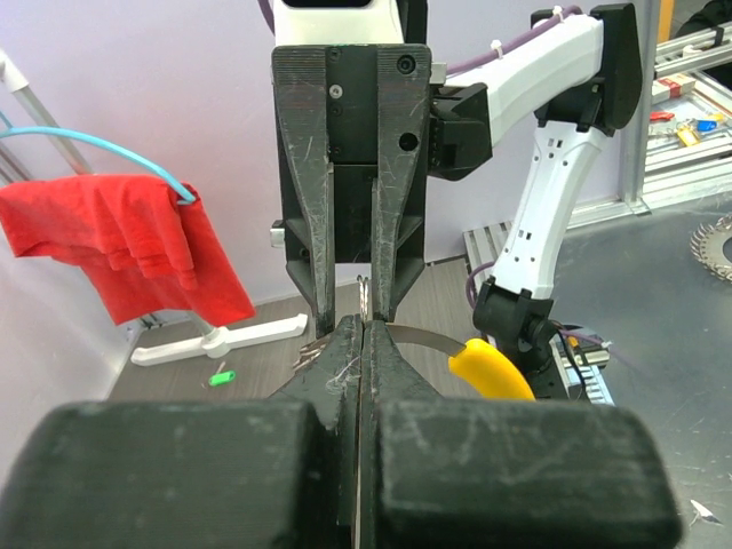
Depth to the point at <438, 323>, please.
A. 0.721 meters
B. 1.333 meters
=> A
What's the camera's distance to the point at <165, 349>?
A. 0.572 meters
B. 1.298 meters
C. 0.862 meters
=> C
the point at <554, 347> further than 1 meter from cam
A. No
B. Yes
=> A
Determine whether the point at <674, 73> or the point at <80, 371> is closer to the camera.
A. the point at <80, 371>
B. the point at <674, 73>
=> A
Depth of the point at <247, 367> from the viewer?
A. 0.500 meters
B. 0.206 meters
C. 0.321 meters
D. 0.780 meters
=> D
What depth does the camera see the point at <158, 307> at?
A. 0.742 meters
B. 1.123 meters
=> A
